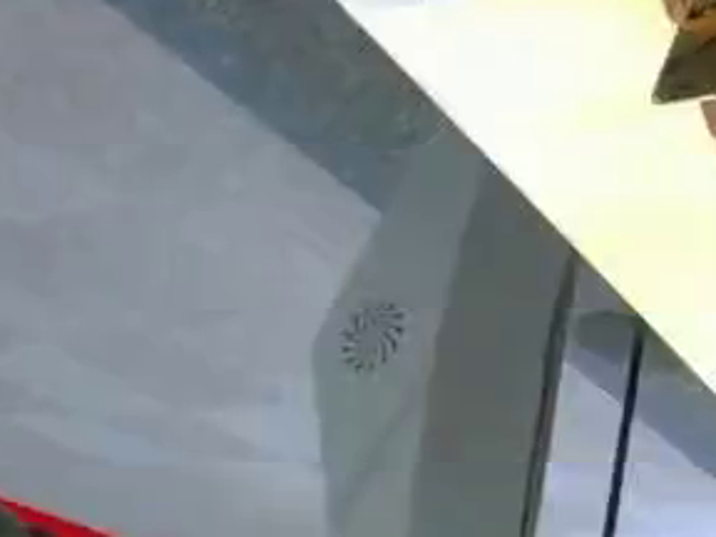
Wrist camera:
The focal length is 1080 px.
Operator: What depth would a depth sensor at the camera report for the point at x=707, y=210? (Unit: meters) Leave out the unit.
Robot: 0.43
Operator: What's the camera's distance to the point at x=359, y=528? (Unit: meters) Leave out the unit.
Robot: 1.17
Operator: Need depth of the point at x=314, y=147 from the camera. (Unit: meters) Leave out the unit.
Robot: 1.99
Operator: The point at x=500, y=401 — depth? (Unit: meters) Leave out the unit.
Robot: 1.32
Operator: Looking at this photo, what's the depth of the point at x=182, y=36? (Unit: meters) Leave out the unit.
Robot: 1.79
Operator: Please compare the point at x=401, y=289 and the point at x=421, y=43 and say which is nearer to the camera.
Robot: point at x=421, y=43
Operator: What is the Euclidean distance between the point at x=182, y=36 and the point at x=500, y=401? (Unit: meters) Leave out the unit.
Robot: 0.82
